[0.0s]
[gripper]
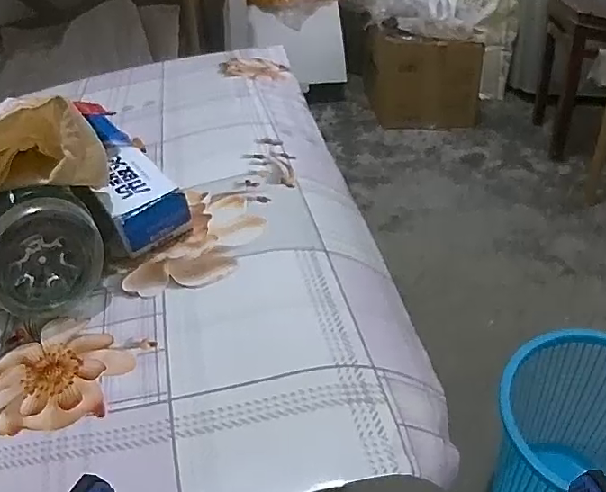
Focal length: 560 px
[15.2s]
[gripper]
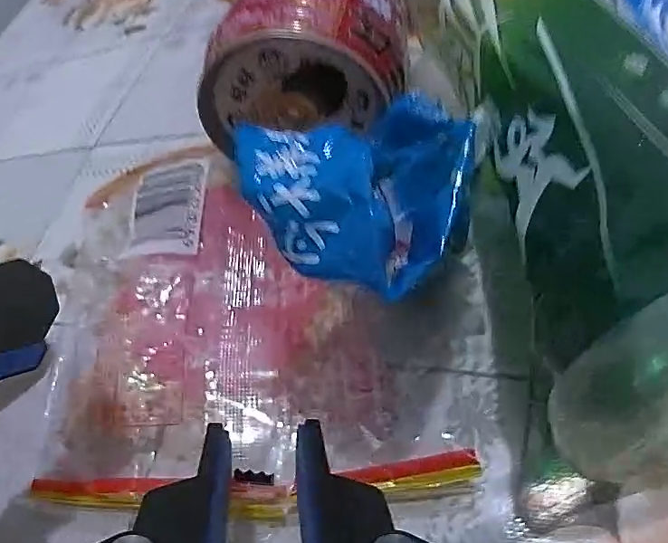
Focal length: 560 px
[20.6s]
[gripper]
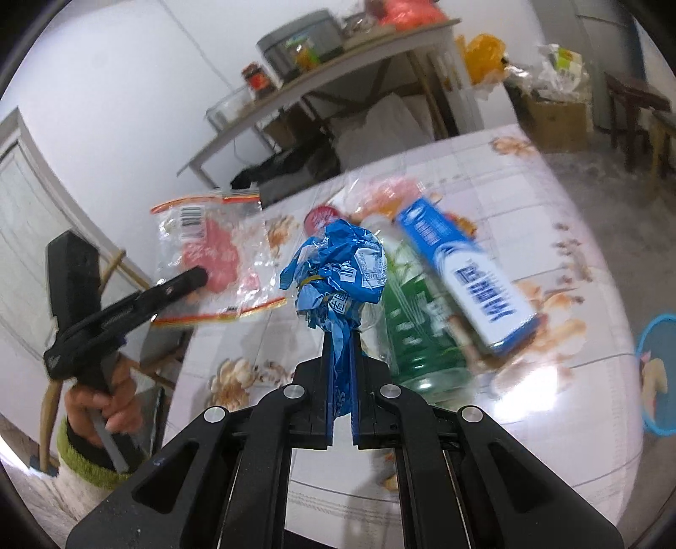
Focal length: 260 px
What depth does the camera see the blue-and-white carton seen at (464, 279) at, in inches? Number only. 8.4
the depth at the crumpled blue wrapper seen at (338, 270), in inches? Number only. 4.5
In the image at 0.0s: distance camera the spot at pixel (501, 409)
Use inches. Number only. 21.5
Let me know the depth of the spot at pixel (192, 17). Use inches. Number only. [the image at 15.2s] 12.5
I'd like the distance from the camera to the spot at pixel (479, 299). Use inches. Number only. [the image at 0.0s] 39.9
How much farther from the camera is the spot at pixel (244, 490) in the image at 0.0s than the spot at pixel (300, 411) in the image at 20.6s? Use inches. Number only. 5.4
